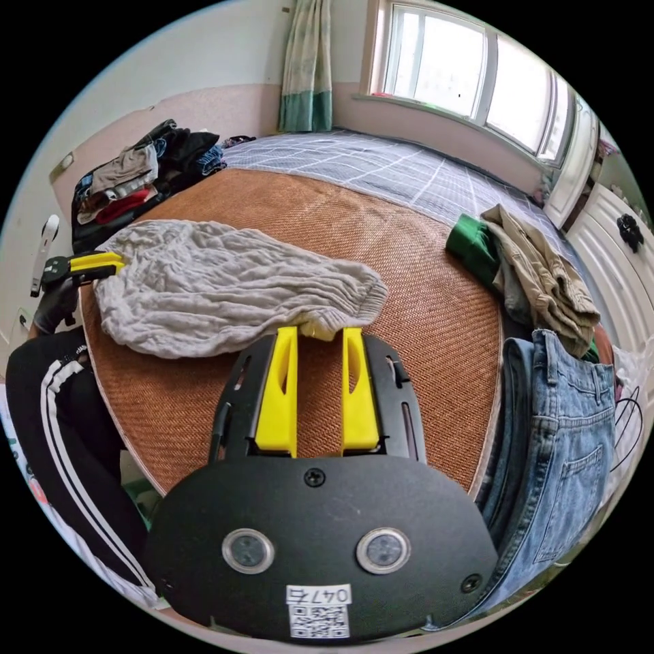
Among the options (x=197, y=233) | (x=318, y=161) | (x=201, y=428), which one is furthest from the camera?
(x=318, y=161)

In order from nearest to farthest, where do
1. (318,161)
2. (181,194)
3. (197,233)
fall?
1. (197,233)
2. (181,194)
3. (318,161)

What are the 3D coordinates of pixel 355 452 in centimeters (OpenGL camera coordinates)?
(1.0, -4.3, -6.0)

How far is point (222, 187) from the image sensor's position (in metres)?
0.413

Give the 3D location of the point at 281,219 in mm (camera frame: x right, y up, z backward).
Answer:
(-92, 215, -323)

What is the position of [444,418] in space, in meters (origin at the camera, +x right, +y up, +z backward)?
(0.121, -0.090, -0.167)

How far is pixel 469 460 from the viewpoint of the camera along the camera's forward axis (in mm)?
142

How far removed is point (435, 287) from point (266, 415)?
0.276 meters

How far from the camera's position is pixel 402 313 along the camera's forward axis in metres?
0.227

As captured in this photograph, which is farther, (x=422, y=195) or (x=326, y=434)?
(x=422, y=195)

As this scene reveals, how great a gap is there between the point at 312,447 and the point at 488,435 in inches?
7.65

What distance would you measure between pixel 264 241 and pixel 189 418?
258 millimetres

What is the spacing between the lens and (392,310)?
8.97 inches

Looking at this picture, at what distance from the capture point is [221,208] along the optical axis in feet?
1.141

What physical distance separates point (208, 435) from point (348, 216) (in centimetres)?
40.8

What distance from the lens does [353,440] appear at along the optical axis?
0.202ft

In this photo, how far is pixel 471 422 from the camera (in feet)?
0.536

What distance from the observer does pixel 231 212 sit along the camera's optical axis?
33.8 centimetres

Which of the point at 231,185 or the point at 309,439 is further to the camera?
the point at 231,185

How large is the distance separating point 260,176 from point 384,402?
666 mm

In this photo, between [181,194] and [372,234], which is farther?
[181,194]

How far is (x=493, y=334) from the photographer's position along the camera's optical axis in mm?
215

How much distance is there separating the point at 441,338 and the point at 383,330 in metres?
0.077
